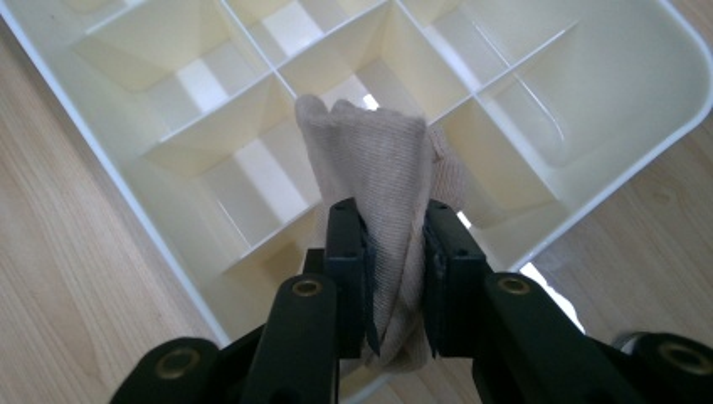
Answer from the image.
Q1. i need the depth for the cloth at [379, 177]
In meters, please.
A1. 0.087 meters

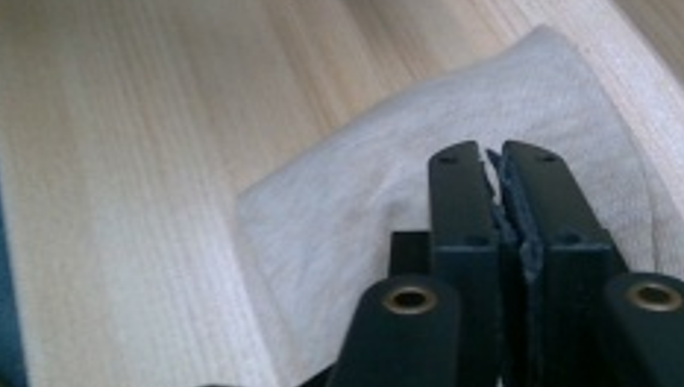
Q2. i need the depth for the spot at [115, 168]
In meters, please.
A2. 0.175 meters

